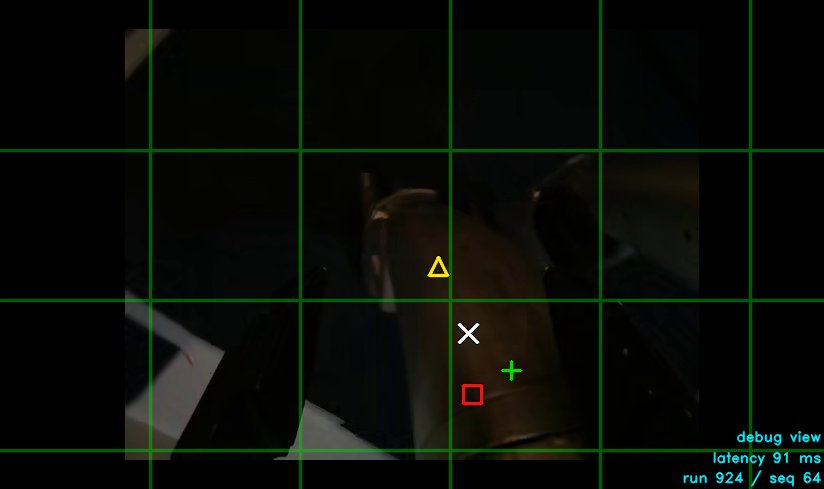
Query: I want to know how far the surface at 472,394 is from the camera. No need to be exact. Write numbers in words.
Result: one hundred eighteen millimetres
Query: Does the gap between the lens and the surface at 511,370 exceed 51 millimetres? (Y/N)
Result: Y
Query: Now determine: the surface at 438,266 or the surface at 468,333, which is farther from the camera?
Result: the surface at 438,266
